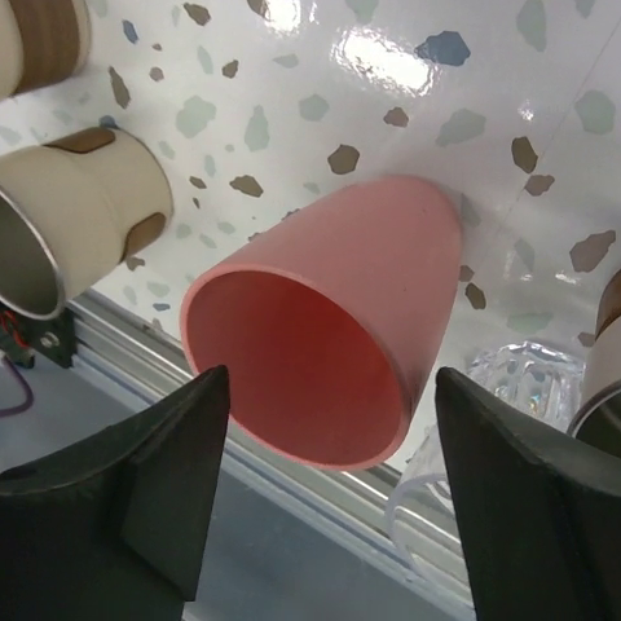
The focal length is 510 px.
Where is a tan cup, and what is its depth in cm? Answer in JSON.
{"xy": [43, 219], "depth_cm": 21.4}
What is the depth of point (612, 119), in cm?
16.9
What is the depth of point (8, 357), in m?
0.495
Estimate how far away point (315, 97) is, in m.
0.212
